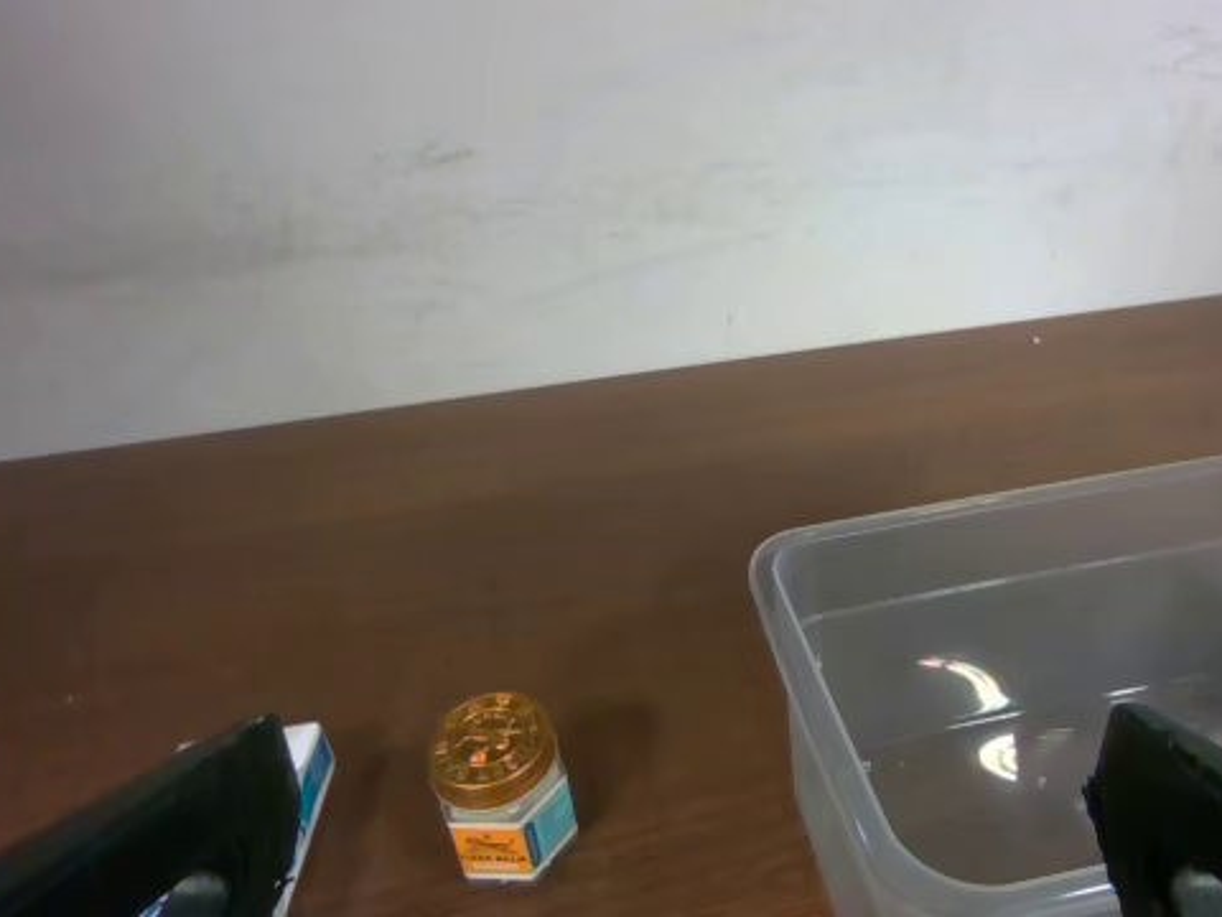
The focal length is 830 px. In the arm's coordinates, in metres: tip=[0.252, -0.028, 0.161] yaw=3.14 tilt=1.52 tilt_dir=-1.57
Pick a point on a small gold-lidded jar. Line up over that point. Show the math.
Small gold-lidded jar: pixel (500, 778)
Where the gripper would land: below the picture
Offset right in the picture: about -0.067 m
Offset up in the picture: about 0.102 m
Picture right, in the arm's axes = (cos(yaw), sin(yaw)) = (cos(3.14), sin(3.14)) = (-1.000, 0.002)
Picture up, in the arm's axes = (-sin(yaw), cos(yaw)) = (-0.002, -1.000)
Move = offset right * picture right + offset up * picture up = -0.067 * (-1.000, 0.002) + 0.102 * (-0.002, -1.000) = (0.067, -0.102) m
New position = tip + move = (0.252, -0.028) + (0.067, -0.102) = (0.319, -0.130) m
Length of the move = sqrt(0.067^2 + (-0.102)^2) = 0.122 m
Lined up before moving (within 0.02 m)? 0.122 >= 0.02, so no
